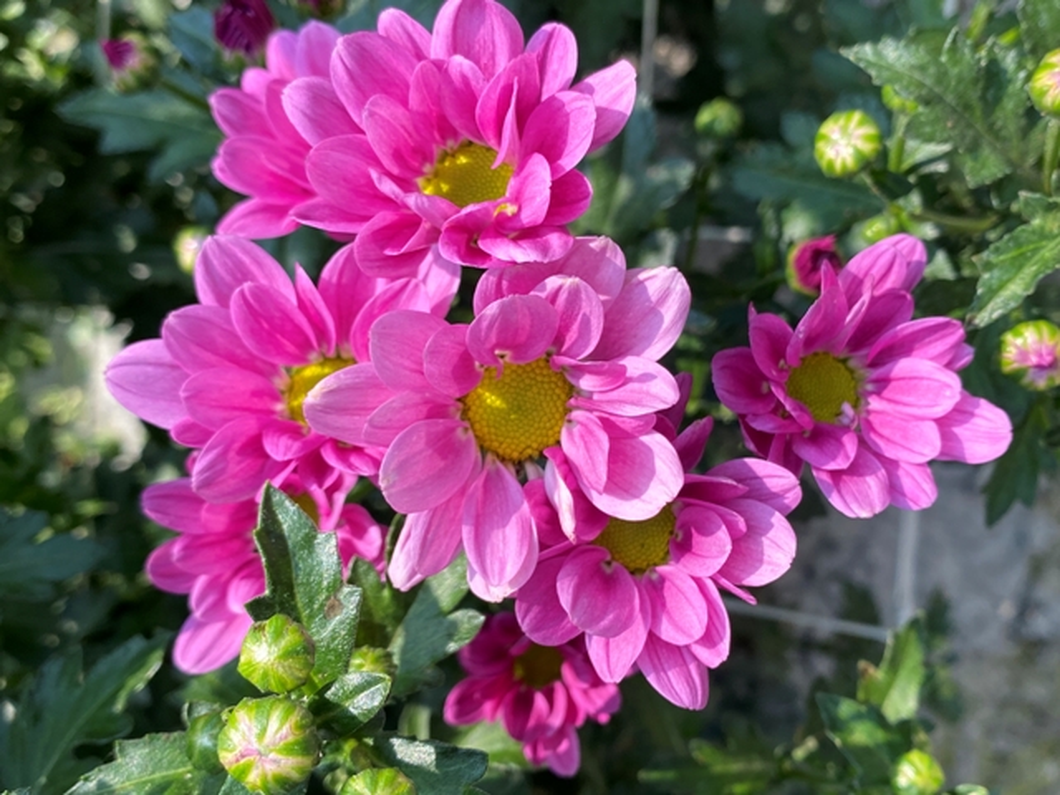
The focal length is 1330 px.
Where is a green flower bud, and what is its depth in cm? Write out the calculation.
Position in the image: (269, 744)
Edges: (217, 739), (318, 749)
Size in pixels = √((318 − 217)² + (749 − 739)²) = 101 px
Physical size ≈ 1.5 cm
Depth = focal length × physical size / size in pixels = 1330 × 1.5 / 101 = 19.8 cm
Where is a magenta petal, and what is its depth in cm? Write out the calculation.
Position in the image: (645, 315)
Edges: (608, 358), (679, 272)
Size in pixels = √((679 − 608)² + (358 − 272)²) = 112 px
Physical size ≈ 1.7 cm
Depth = focal length × physical size / size in pixels = 1330 × 1.7 / 112 = 20.2 cm
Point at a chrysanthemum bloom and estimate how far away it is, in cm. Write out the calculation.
Position in the image: (512, 418)
Edges: (380, 477), (681, 325)
Size in pixels = √((681 − 380)² + (477 − 325)²) = 337 px
Physical size ≈ 5.2 cm
Depth = focal length × physical size / size in pixels = 1330 × 5.2 / 337 = 20.5 cm
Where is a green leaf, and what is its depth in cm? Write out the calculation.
Position in the image: (305, 582)
Edges: (267, 487), (343, 673)
Size in pixels = √((343 − 267)² + (673 − 487)²) = 201 px
Physical size ≈ 3.2 cm
Depth = focal length × physical size / size in pixels = 1330 × 3.2 / 201 = 21.2 cm
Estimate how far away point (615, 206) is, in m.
0.280
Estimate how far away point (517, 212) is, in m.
0.209
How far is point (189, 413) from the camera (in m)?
0.218
